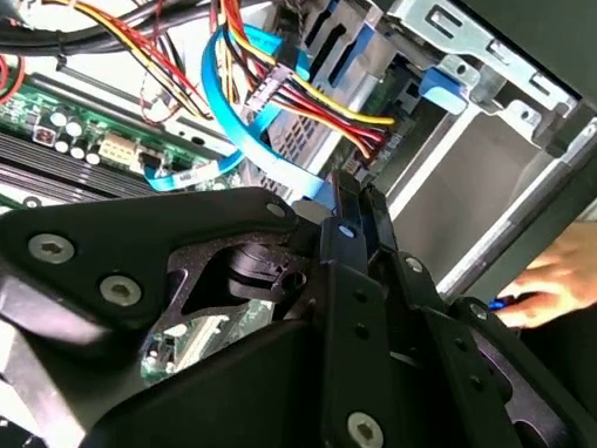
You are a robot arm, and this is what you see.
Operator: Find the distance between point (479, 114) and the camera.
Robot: Around 25.1 centimeters.
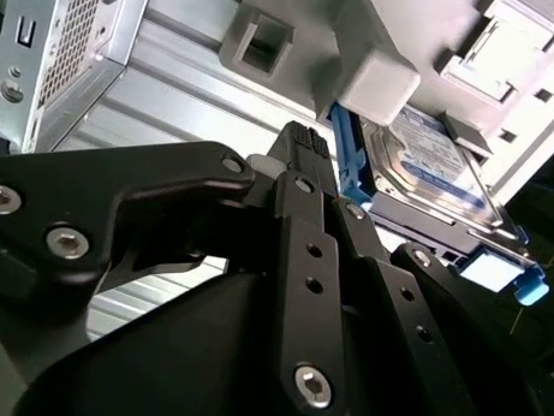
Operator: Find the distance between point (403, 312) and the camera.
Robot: Around 9.0 centimeters.
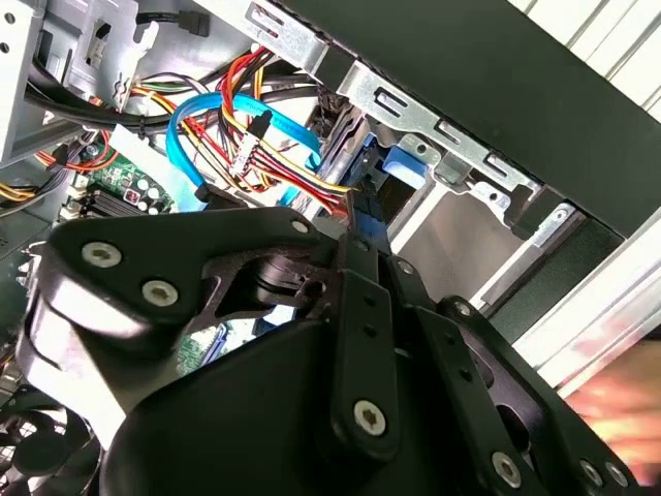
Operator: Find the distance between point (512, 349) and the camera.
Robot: Around 11.3 centimeters.
